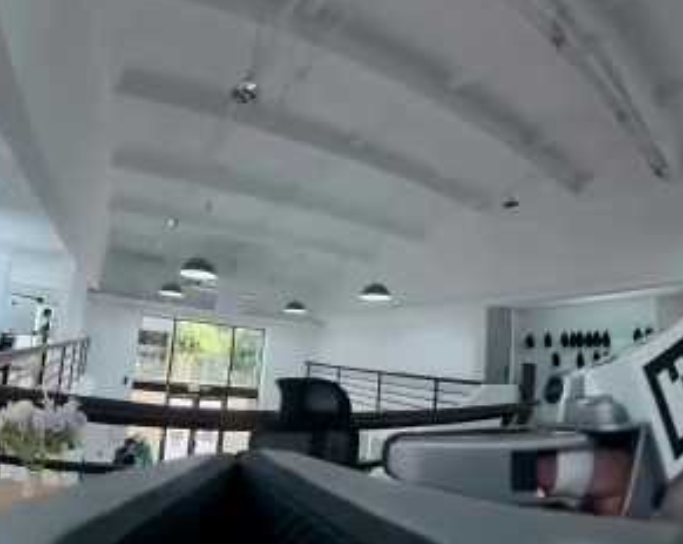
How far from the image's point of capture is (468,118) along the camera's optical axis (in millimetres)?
3508

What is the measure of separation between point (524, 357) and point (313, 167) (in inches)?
221.93

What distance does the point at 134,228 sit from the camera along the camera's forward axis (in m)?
5.712

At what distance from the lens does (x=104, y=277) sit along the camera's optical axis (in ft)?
18.232

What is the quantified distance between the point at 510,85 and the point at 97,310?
22.127 feet

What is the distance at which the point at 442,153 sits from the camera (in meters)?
4.611

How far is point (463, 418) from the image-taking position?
1.947m

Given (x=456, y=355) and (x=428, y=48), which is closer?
(x=428, y=48)

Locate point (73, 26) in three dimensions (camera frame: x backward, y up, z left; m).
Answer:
(-1.333, 1.383, 1.337)

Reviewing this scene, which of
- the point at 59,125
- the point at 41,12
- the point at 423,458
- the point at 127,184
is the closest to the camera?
the point at 423,458

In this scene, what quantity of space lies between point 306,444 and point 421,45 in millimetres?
3091

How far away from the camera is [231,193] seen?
5128mm

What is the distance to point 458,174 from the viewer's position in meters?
5.139

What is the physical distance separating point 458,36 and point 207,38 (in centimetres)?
209.6

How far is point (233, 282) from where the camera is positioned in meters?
6.410

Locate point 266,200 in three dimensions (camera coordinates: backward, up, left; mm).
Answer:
(-5393, 1130, 1135)

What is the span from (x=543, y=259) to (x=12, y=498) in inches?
262.85

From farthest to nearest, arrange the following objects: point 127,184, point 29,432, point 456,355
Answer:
point 456,355, point 127,184, point 29,432

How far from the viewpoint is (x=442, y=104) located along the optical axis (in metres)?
3.293

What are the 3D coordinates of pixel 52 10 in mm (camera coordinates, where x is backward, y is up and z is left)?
(-1011, 1205, 1167)

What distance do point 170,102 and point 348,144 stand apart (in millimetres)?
2189

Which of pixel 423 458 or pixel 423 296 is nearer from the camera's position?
pixel 423 458

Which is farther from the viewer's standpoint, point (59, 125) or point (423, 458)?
point (59, 125)
